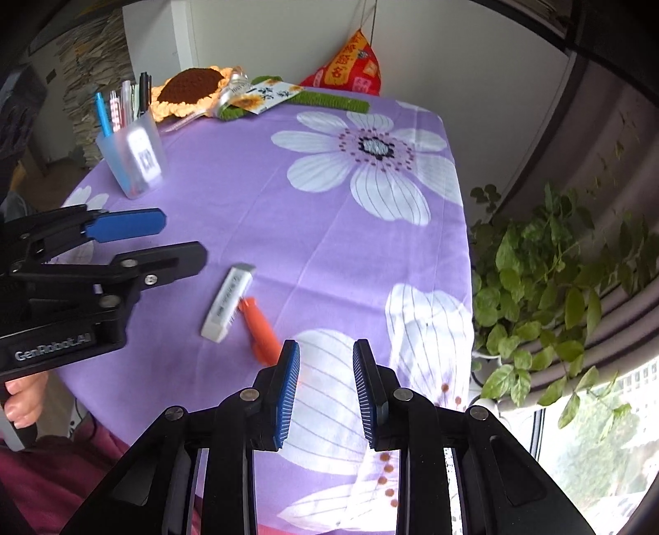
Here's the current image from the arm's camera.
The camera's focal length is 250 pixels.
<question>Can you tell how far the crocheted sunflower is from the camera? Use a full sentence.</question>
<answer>From the viewpoint of this photo, the crocheted sunflower is 11.2 inches away.</answer>
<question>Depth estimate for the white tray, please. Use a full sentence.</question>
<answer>The camera can't see the white tray from here.</answer>
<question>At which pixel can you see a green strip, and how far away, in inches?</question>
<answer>333,101, 12.9 inches</answer>
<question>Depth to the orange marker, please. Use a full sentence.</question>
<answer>Judging by eye, the orange marker is 6.3 inches from the camera.</answer>
